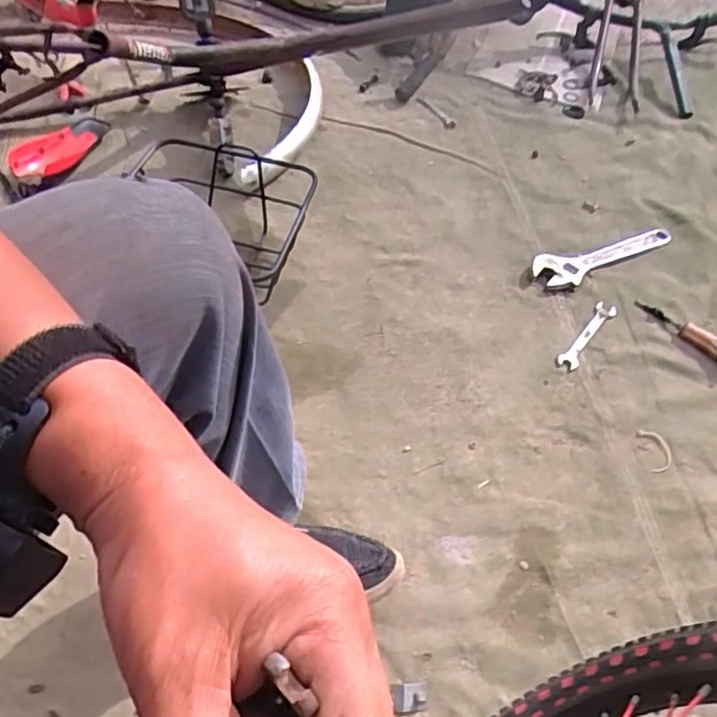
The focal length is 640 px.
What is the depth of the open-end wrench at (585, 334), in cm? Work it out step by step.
Opposite edges: (615, 306), (568, 369)
Real size across the view ≈ 11.4 cm
Size in the image = √((615 - 568)² + (369 - 306)²) = 79 px
Depth = focal length × real size / size in the image = 640 × 11.4 / 79 = 92.4 cm
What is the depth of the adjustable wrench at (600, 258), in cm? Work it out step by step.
Opposite edges: (531, 270), (671, 239)
Real size across the view ≈ 22.7 cm
Size in the image = √((671 - 531)² + (270 - 239)²) = 143 px
Depth = focal length × real size / size in the image = 640 × 22.7 / 143 = 101.6 cm
